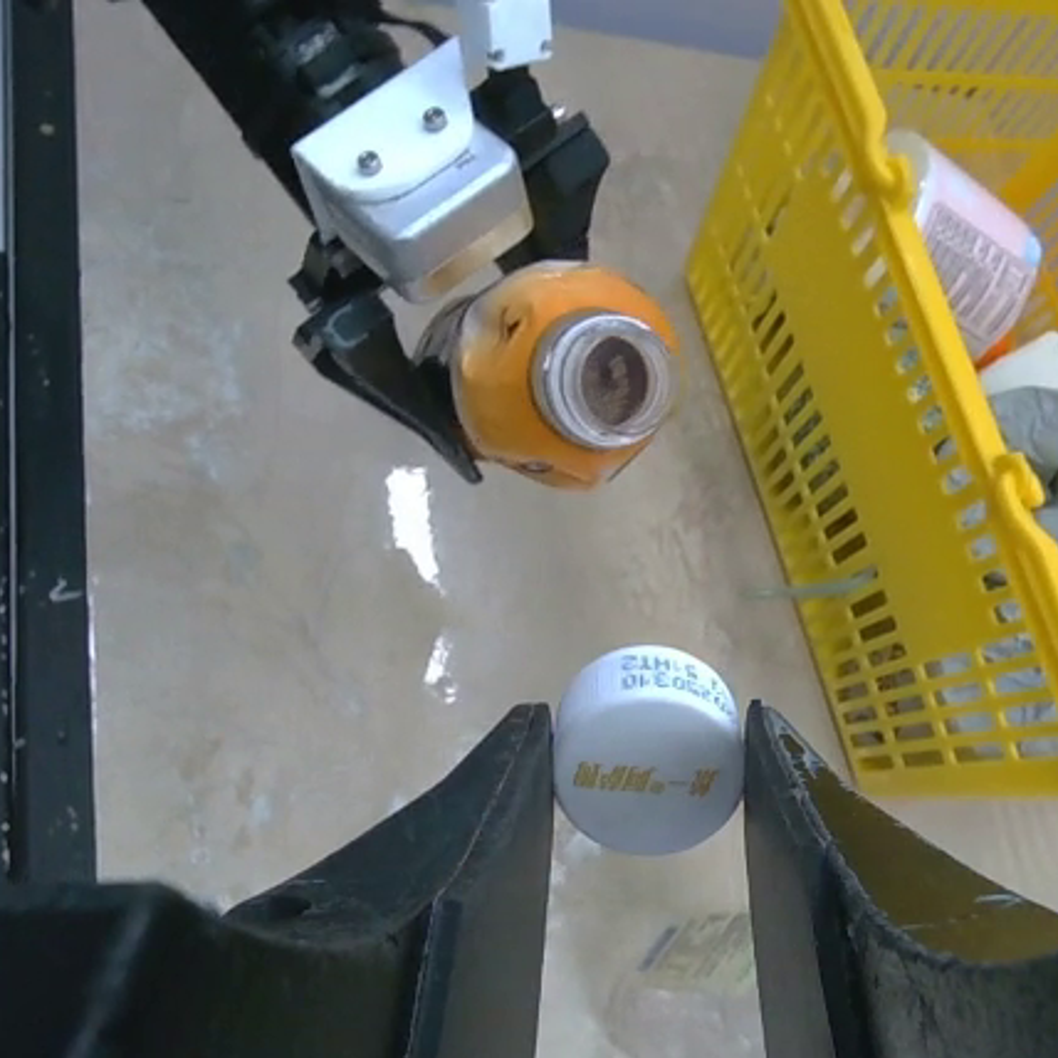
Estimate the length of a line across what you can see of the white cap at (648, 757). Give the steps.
Physical span ≈ 3.3 cm
Edges: (648, 646), (648, 856)
Apparent span = 856 − 646 = 210 px
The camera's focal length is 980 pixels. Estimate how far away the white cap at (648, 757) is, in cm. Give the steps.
Depth = focal length × physical span ÷ apparent span = 980 × 3.3 ÷ 210 = 15.4 cm
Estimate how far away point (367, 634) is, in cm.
52.7
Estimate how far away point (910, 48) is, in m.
0.544
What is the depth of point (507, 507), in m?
0.578
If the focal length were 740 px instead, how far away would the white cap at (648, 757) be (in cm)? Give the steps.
Depth = focal length × physical span ÷ apparent span = 740 × 3.3 ÷ 210 = 11.6 cm
